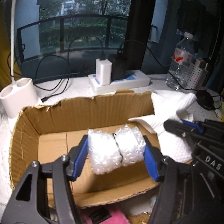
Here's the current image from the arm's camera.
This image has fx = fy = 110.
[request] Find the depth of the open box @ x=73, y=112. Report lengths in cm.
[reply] That's 15.3 centimetres.
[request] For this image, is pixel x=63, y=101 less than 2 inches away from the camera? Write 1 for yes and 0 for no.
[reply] 0
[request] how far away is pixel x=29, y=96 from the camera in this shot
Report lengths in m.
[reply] Roughly 0.179 metres from the viewpoint.
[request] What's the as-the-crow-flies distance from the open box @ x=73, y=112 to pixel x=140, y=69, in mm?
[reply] About 379 millimetres apart.
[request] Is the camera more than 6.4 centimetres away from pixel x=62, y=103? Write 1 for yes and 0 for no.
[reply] 1
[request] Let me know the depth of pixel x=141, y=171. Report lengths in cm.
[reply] Its depth is about 14.0 centimetres.
